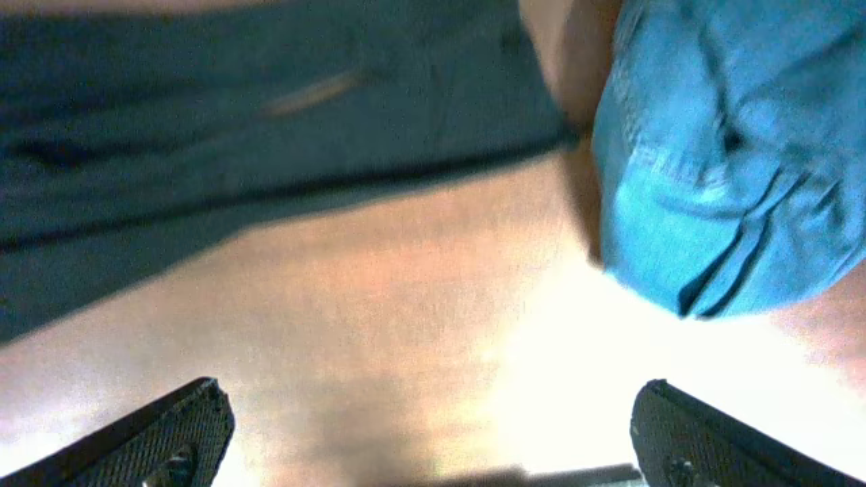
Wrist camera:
[request] need to line up on the denim seen at (728, 135), how much each way
[reply] Right by 24.5 centimetres, up by 0.2 centimetres
[request] How far must the end effector move forward until its tips are level with the denim seen at (728, 135)?
[reply] About 29.3 centimetres
